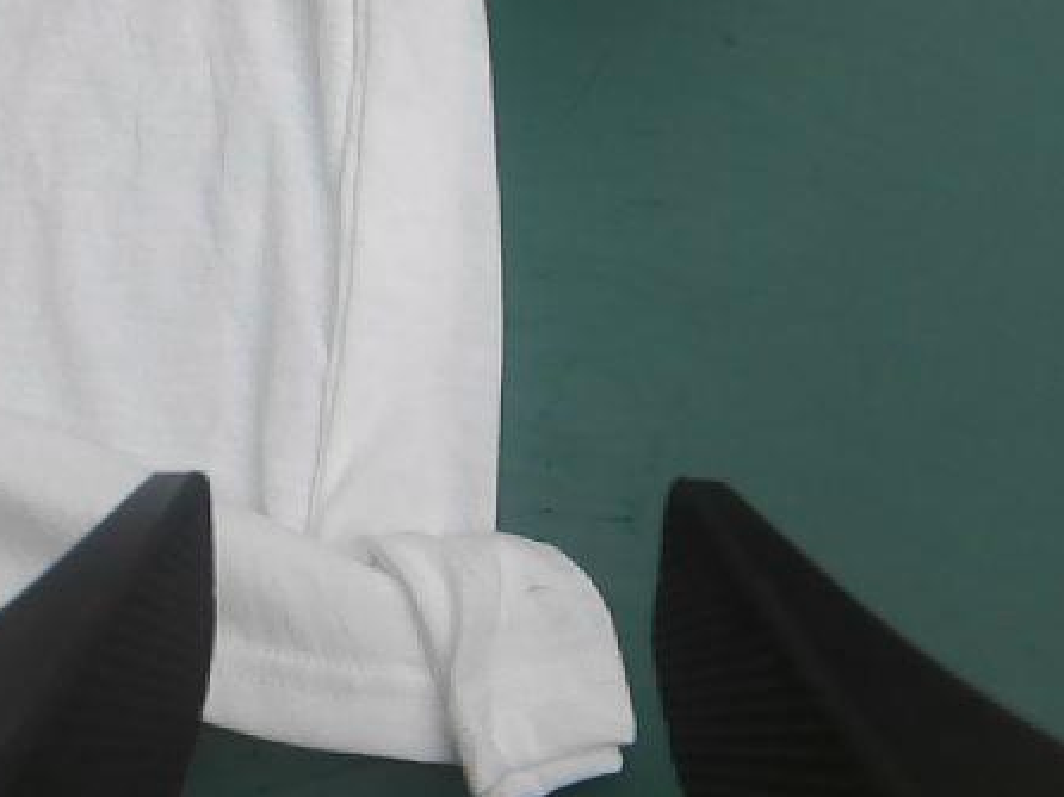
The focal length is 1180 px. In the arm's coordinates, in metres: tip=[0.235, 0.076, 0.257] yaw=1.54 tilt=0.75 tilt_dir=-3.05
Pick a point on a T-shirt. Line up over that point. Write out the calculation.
T-shirt: pixel (46, 141)
Going straight down, the gripper lands at: (498, 653)
Error right in the image ~ -0.130 m
Error up in the image ~ 0.139 m
Image right, in the arm's axes = (cos(yaw), sin(yaw)) = (cos(1.54), sin(1.54)) = (0.031, 1.000)
Image up, in the arm's axes = (-sin(yaw), cos(yaw)) = (-1.000, 0.031)
Move = error right * image right + error up * image up = -0.130 * (0.031, 1.000) + 0.139 * (-1.000, 0.031) = (-0.143, -0.126) m
New position = tip + move = (0.235, 0.076) + (-0.143, -0.126) = (0.092, -0.050) m
Distance to move = sqrt((-0.143)**2 + (-0.126)**2) = 0.191 m
Already lined up (within 0.02 m)? 0.191 >= 0.02, so no
